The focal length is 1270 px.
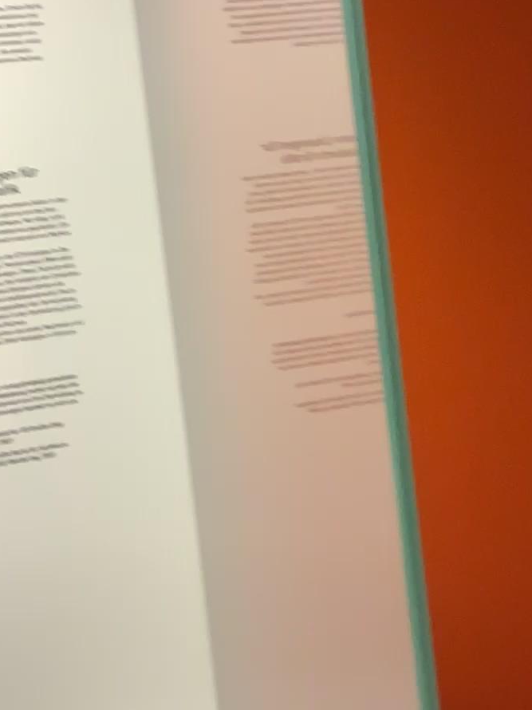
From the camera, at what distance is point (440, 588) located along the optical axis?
116cm

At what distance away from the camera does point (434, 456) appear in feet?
3.79

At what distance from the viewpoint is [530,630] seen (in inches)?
47.3

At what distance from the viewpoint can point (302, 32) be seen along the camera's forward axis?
0.68m

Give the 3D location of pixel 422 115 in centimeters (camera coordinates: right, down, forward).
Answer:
(14, -21, 111)

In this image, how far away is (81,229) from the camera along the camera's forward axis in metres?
0.71

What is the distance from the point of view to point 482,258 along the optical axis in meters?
1.14

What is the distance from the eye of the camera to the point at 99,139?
72 centimetres

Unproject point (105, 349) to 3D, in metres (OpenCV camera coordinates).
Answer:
(-0.09, 0.00, 0.75)

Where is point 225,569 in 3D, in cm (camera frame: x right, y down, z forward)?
(-3, 14, 82)

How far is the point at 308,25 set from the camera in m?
0.68

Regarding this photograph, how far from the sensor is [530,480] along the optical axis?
3.87 feet
